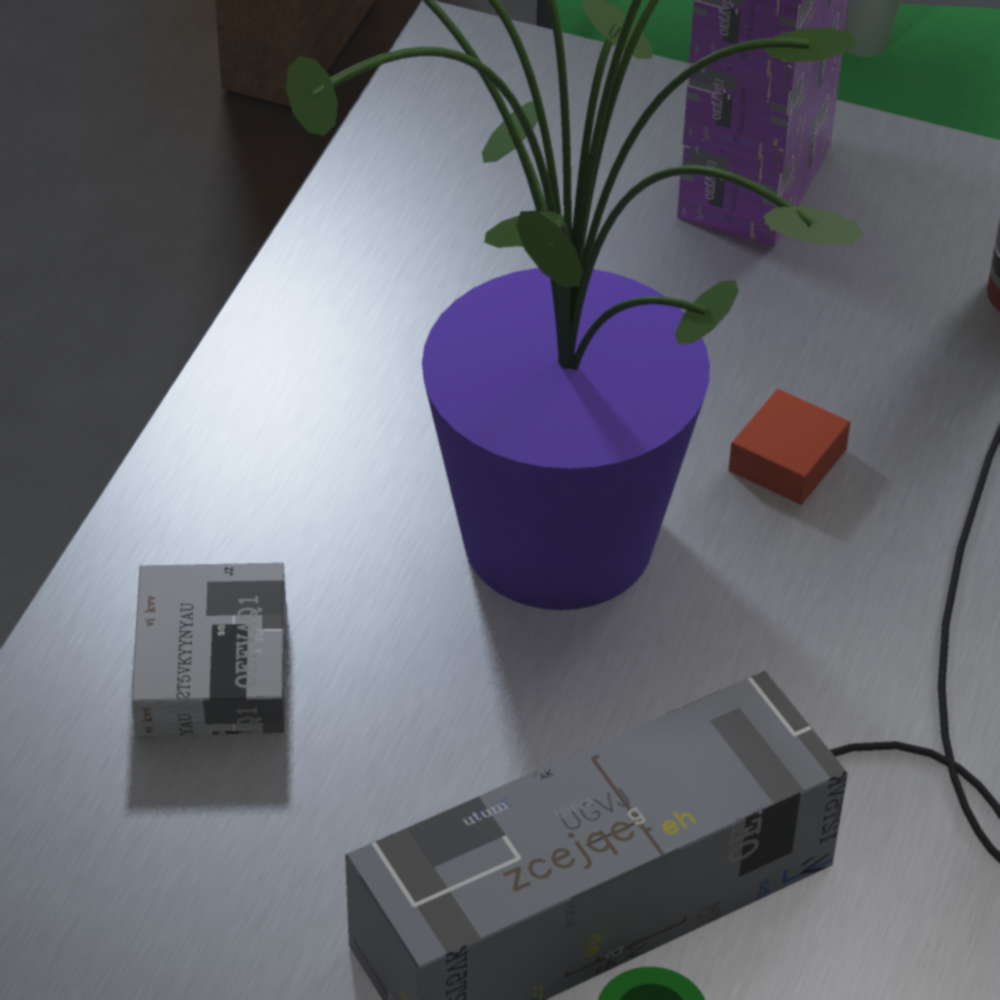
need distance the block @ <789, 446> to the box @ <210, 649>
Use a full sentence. The vector from the block @ <789, 446> to the box @ <210, 649> has a length of 0.33 m.
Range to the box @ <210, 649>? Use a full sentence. Along the camera's viewing axis, the box @ <210, 649> is 1.42 m out.
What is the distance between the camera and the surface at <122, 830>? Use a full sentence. In camera coordinates, the surface at <122, 830> has a depth of 1.38 m.
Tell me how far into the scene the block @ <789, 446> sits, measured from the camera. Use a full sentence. In camera coordinates, the block @ <789, 446> has a depth of 1.53 m.
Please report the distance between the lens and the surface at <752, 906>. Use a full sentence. The depth of the surface at <752, 906> is 1.36 m.
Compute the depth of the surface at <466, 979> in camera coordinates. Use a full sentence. The surface at <466, 979> is at a depth of 1.27 m.
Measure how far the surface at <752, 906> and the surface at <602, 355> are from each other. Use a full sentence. The real-world distance between the surface at <752, 906> and the surface at <602, 355> is approximately 0.28 m.
